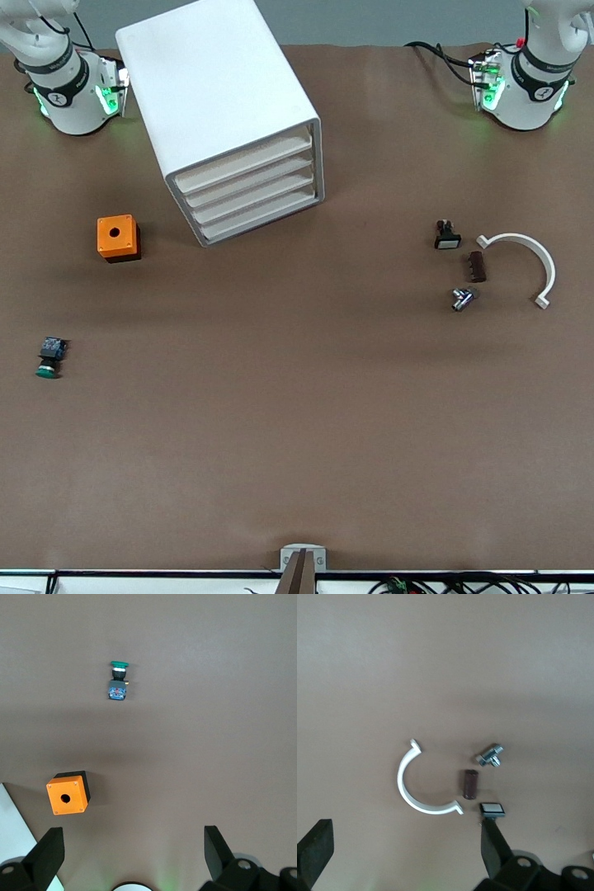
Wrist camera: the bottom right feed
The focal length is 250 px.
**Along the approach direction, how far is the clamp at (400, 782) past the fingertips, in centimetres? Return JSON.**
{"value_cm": 37.3}

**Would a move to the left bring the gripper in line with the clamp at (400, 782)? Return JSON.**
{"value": true}

